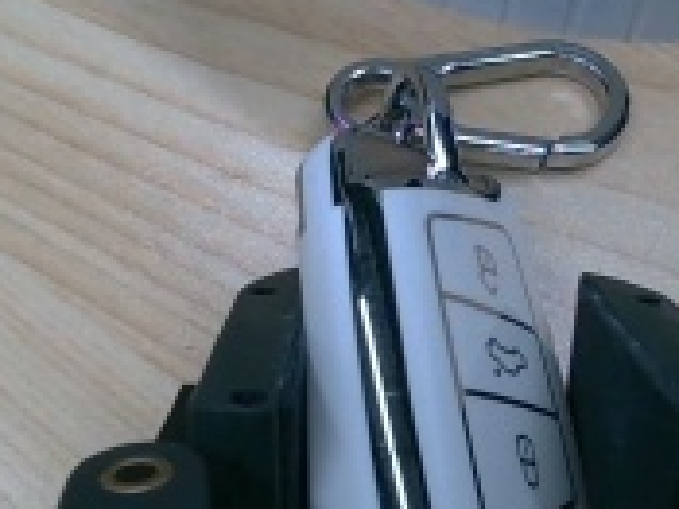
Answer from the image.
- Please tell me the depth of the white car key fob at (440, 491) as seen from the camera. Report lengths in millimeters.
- 76 mm.
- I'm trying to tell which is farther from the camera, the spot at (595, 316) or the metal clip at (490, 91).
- The metal clip at (490, 91).
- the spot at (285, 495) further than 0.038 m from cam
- Yes.
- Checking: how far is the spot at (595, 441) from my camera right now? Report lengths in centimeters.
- 8.3 cm.
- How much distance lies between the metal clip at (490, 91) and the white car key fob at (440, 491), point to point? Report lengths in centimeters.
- 7.8 cm.
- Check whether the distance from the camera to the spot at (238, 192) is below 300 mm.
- Yes.
